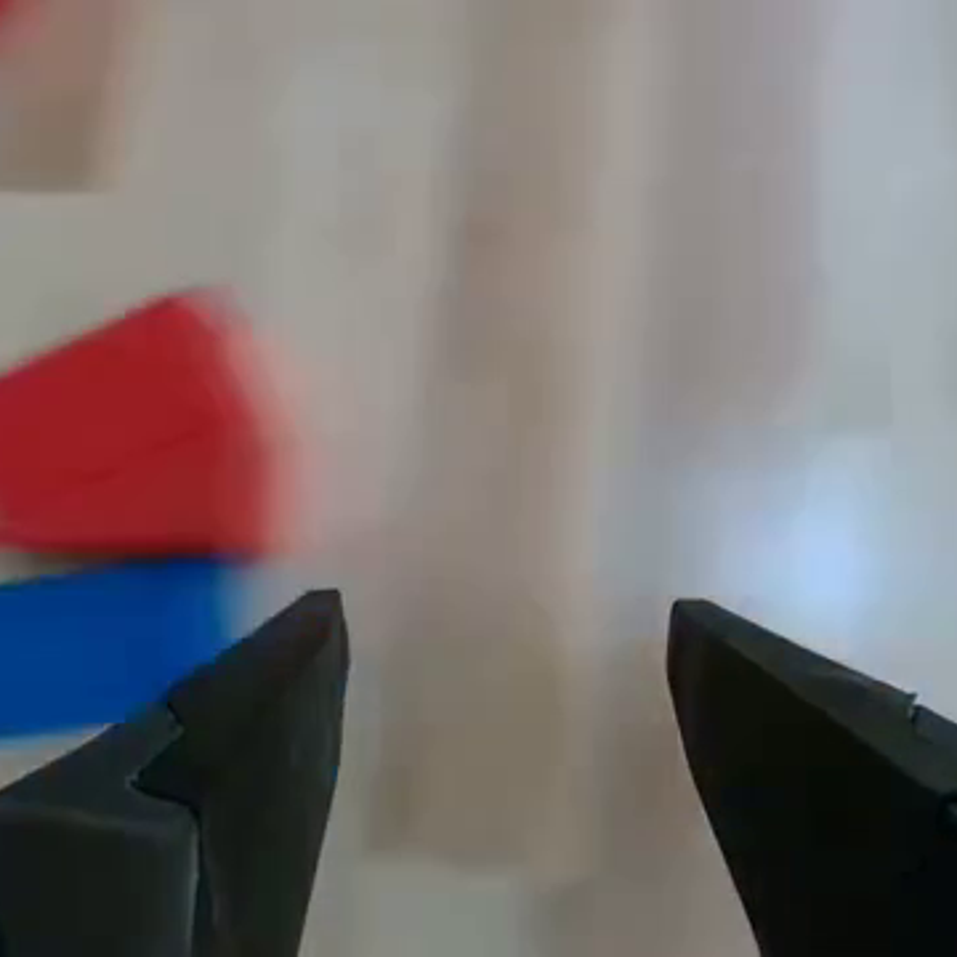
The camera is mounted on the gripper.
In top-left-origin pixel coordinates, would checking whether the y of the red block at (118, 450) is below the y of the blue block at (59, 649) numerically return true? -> Yes.
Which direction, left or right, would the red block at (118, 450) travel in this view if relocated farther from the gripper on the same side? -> Left.
